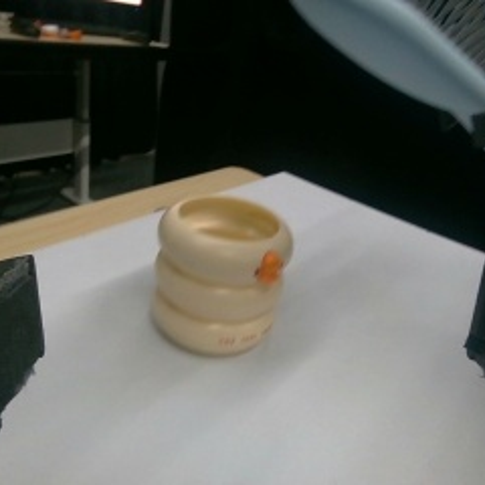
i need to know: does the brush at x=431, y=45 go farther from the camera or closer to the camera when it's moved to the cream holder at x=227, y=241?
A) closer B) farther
B
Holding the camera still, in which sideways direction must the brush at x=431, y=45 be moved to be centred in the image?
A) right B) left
B
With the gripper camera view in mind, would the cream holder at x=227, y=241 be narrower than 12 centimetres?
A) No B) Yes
B
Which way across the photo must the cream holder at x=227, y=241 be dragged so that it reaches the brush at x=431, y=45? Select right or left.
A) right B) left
A
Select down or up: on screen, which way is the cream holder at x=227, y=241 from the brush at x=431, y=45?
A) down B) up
A
